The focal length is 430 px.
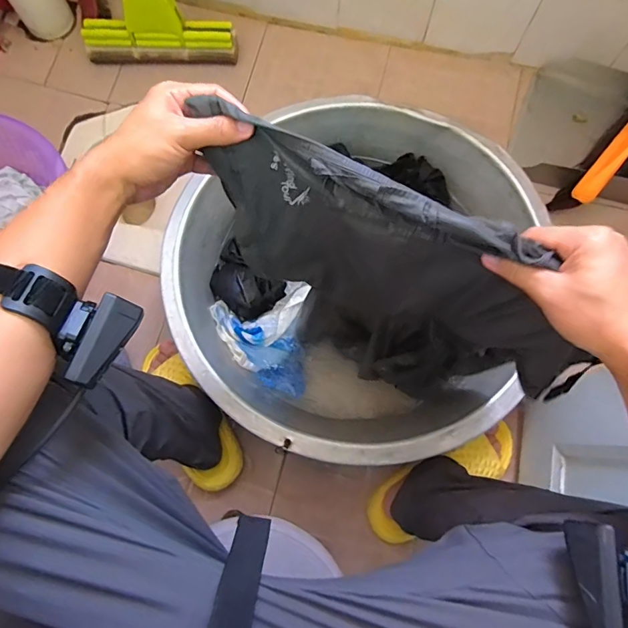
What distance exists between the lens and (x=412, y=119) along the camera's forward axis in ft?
2.60

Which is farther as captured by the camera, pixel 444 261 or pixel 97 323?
pixel 444 261

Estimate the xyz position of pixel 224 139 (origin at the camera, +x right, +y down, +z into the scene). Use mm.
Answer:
(-75, -147, 363)

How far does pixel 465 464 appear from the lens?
68.7cm

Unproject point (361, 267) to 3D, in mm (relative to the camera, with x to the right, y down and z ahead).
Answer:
(52, -51, 476)

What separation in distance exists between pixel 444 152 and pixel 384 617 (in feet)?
2.47

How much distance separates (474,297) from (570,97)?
81.0 centimetres

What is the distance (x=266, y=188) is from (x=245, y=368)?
413 millimetres

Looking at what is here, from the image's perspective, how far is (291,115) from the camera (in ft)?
2.56

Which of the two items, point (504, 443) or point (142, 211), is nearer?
point (504, 443)

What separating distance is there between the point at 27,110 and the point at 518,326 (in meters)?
1.15

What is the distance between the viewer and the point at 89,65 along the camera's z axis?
1.01 m

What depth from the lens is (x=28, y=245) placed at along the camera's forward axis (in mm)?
299

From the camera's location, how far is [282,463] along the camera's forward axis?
0.77 meters

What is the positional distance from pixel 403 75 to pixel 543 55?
0.979 ft

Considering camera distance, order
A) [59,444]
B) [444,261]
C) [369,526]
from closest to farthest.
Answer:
[59,444]
[444,261]
[369,526]

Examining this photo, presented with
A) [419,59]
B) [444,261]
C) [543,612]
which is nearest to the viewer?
[543,612]

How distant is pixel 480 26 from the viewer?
915 millimetres

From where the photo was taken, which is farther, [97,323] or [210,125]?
[210,125]

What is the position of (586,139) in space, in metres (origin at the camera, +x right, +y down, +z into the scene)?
(0.591, -0.378, 0.931)

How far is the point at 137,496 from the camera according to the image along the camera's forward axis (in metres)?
0.36

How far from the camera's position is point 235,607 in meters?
0.32

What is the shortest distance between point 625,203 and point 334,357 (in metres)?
0.67
